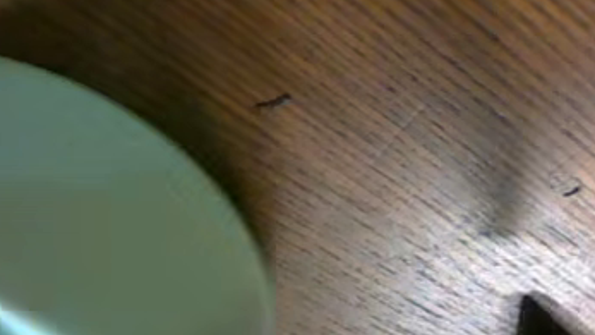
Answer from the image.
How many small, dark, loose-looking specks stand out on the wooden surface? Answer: Two small dark specks stand out on the wood.
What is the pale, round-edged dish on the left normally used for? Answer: Holding or serving food
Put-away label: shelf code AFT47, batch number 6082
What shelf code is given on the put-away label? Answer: The shelf code is AFT47.
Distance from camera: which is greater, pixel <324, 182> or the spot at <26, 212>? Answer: pixel <324, 182>
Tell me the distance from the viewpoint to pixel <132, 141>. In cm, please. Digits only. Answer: 9.1
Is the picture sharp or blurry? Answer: The picture is rather blurry, with soft edges and little fine detail.
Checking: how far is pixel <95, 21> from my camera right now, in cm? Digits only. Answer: 9.1
